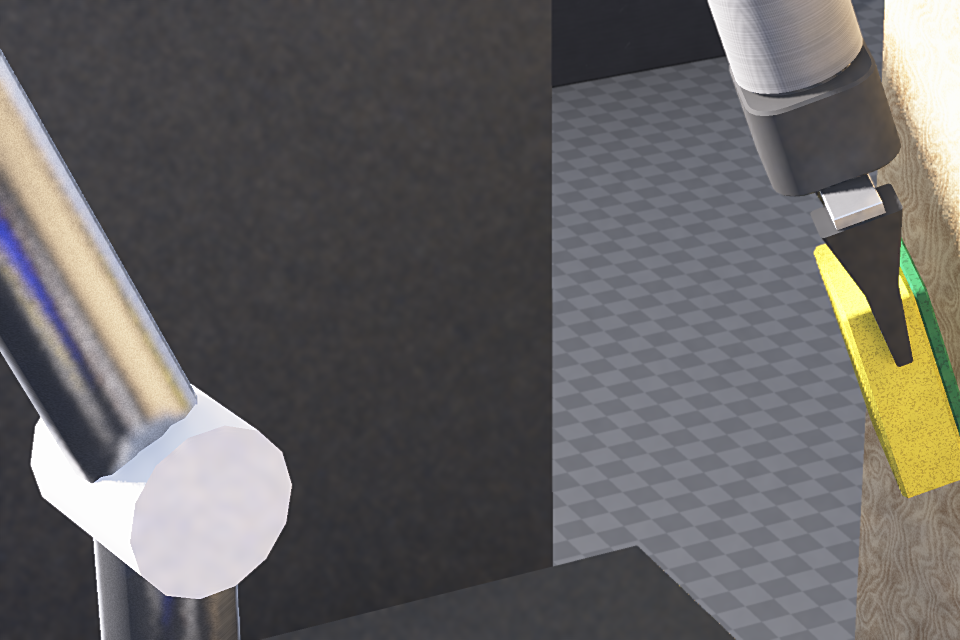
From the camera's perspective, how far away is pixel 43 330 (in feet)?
3.379

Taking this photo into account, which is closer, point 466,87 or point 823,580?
point 466,87

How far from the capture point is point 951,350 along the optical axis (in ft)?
4.580

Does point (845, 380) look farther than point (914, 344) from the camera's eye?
Yes

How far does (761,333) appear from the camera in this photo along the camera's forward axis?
3.290 m

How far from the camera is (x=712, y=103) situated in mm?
3920

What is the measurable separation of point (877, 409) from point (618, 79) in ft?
8.933

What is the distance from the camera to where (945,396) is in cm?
130.7

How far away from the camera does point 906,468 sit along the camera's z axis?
52.03 inches

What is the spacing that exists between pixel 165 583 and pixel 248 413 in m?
0.373

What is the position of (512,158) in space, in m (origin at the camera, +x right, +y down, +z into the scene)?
(0.016, -0.079, 1.458)

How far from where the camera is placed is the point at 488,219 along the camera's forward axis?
1.466 meters

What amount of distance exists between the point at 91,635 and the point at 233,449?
41.1 centimetres

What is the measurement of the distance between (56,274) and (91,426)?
6.7 centimetres

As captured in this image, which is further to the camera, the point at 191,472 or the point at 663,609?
the point at 663,609

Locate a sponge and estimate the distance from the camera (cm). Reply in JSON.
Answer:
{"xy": [905, 392], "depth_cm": 130.2}

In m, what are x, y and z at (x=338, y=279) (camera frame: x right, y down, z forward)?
(-0.069, -0.020, 1.442)

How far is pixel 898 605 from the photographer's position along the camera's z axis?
1.490 meters
